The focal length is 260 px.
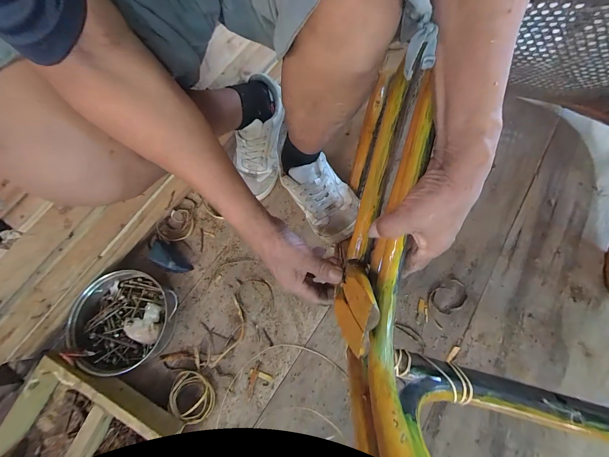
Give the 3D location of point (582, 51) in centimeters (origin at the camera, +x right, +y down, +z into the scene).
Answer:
(39.4, -25.1, 37.4)

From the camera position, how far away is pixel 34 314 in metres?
0.42

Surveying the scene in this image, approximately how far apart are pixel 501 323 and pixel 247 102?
61.8cm

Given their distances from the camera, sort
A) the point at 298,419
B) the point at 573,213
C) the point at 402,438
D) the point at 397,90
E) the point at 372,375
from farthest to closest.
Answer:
the point at 573,213
the point at 298,419
the point at 397,90
the point at 372,375
the point at 402,438

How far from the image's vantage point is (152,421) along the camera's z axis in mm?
449

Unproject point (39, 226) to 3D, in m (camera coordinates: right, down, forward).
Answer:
(-0.366, -0.002, 0.366)

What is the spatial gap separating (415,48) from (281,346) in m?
0.48

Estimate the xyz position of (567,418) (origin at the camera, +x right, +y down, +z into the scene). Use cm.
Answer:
(25.8, 18.6, 26.0)

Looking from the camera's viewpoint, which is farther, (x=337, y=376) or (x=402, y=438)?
(x=337, y=376)

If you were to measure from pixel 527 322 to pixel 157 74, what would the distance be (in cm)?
67.6

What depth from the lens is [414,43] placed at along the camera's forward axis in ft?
0.68

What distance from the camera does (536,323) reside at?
1.600 ft

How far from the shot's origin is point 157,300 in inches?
20.45

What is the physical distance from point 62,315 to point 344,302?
1.708 feet

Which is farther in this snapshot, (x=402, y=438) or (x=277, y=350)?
(x=277, y=350)

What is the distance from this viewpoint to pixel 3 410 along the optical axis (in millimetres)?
470

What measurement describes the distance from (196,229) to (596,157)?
906 millimetres

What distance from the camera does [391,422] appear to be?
17.6 cm

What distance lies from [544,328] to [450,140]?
0.48 meters

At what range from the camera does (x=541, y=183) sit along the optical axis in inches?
22.39

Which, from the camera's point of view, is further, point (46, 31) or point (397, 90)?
point (397, 90)

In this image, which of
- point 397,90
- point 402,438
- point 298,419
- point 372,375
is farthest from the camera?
point 298,419

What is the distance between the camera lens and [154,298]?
52.4 centimetres
